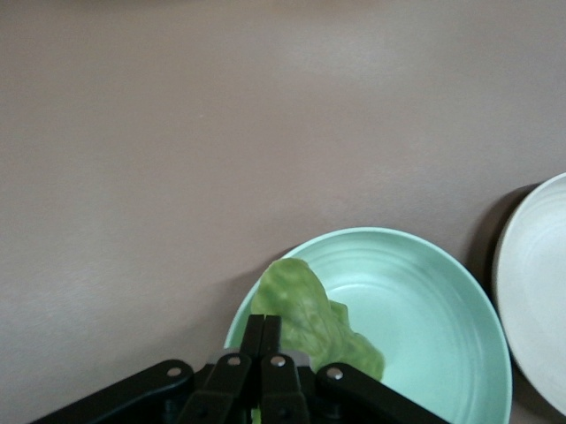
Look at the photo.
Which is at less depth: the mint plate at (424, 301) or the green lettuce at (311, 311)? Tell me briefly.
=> The green lettuce is in front.
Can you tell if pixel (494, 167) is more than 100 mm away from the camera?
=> Yes
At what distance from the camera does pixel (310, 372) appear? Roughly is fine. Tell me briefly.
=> It's 118 mm away.
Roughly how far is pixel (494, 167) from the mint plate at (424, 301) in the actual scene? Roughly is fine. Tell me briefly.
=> About 133 mm apart.
